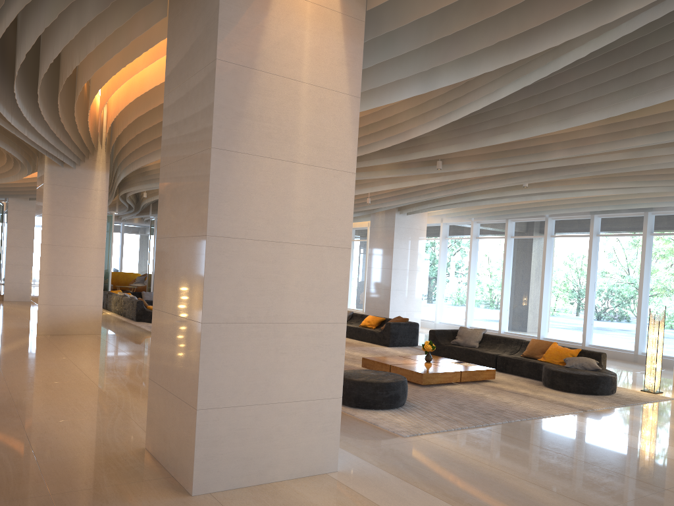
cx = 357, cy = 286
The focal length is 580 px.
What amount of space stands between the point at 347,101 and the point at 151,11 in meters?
2.22

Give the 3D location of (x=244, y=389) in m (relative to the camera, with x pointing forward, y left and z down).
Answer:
(4.39, 0.85, 0.77)

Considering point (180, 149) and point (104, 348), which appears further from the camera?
point (104, 348)

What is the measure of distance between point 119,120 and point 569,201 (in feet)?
33.1

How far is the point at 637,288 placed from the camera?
545 inches

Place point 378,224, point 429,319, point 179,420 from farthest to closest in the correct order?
1. point 429,319
2. point 378,224
3. point 179,420

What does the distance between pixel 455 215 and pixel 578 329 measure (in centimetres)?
543

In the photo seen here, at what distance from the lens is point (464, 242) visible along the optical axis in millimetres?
18589

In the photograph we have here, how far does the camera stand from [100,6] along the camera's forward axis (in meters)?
4.77

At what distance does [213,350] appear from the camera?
13.9 feet

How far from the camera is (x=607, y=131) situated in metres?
7.49

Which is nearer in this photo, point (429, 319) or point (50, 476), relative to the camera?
point (50, 476)

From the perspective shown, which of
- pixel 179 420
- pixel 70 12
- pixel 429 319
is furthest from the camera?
pixel 429 319

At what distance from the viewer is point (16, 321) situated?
14.3 meters

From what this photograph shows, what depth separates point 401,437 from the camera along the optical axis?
6086 millimetres

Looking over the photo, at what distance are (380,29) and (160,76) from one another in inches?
141

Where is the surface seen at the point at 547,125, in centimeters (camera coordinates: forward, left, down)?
(704, -230, -194)

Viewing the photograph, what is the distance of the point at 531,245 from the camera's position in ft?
53.9

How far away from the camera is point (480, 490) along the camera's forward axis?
15.3 feet

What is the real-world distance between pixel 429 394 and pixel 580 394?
2534mm

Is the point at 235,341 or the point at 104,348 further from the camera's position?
the point at 104,348

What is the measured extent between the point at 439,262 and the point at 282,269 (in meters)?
15.0

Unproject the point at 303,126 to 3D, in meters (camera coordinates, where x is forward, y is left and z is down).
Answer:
(4.55, 0.42, -1.25)
